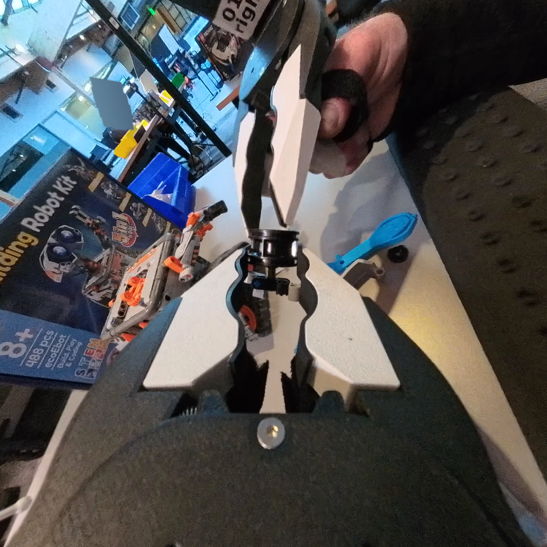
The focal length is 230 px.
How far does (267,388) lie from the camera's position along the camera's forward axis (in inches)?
8.63

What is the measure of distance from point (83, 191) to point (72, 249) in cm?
10.0

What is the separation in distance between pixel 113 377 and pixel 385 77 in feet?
0.794

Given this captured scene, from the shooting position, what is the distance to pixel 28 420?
3.288 feet

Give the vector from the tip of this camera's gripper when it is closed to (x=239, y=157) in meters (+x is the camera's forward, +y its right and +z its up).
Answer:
(0.020, -0.025, 0.071)

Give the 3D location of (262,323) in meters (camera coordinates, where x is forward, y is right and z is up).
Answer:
(0.256, -0.012, -0.056)

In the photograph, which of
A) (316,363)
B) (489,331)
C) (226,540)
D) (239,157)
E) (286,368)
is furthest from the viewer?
(286,368)

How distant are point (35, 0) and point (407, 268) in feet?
26.434

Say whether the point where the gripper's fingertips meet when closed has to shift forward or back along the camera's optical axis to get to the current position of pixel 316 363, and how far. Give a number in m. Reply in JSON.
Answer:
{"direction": "back", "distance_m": 0.084}

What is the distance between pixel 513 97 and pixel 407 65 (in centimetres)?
9.3

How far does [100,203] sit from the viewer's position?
366 millimetres

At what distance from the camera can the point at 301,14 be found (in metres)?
0.135

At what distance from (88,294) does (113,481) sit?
1.157 feet

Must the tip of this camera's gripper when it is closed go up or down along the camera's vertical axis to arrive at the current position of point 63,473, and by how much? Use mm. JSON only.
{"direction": "down", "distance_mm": 56}

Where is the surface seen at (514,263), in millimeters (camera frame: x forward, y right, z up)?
(139, 146, 6)

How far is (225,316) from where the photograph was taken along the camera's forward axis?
0.084 m

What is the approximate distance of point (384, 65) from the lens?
16.6cm

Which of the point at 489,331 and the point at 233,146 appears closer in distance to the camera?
the point at 489,331

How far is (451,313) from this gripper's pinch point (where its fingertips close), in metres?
0.134

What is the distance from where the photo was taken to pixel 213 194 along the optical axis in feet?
1.698

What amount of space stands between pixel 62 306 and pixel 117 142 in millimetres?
3347

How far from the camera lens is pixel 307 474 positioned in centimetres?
4.3

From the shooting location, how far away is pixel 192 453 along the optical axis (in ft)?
0.152

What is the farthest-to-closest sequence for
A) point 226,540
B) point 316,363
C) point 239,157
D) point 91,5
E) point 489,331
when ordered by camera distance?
point 91,5, point 239,157, point 489,331, point 316,363, point 226,540

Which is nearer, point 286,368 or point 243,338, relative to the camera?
point 243,338

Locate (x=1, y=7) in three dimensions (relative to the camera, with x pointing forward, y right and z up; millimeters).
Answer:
(4046, -4799, 4694)
